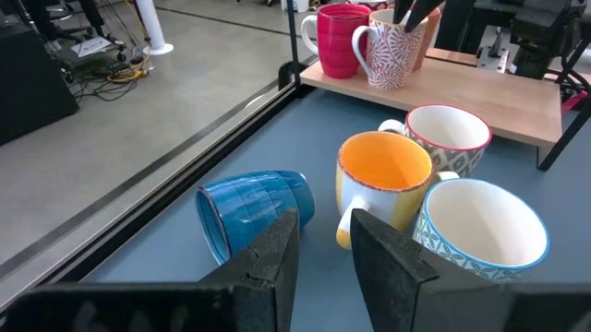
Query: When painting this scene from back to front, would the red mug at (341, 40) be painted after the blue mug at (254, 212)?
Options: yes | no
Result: no
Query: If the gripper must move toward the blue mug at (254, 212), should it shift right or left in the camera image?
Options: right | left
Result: left
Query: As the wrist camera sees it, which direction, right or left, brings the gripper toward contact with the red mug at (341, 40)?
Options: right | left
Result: right
